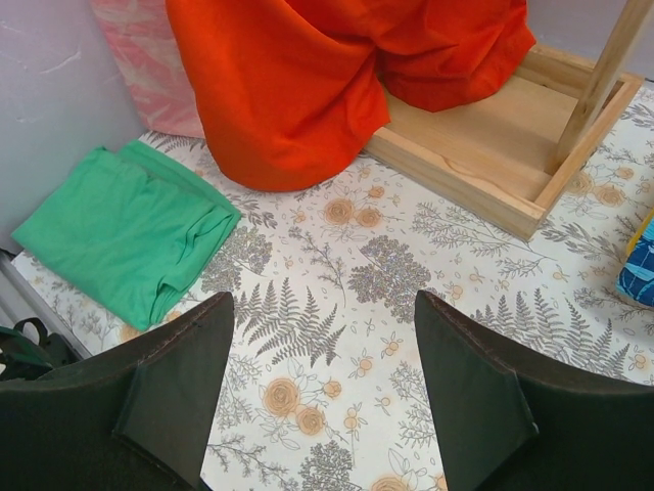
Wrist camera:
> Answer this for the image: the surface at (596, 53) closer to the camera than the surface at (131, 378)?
no
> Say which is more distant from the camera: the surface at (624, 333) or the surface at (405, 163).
surface at (405, 163)
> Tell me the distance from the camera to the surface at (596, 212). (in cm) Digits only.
45.9
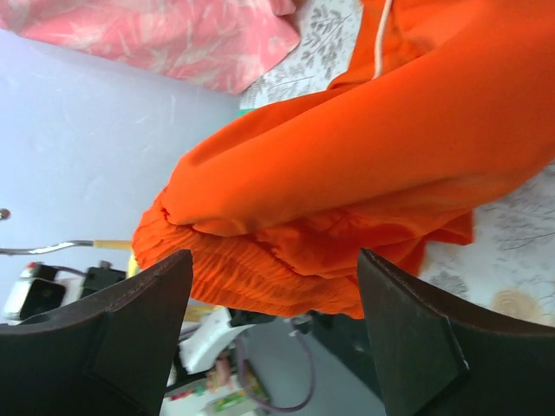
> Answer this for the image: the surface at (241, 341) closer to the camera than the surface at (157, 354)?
no
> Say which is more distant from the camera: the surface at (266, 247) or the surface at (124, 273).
surface at (124, 273)
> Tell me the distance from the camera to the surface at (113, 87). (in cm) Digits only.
64.6
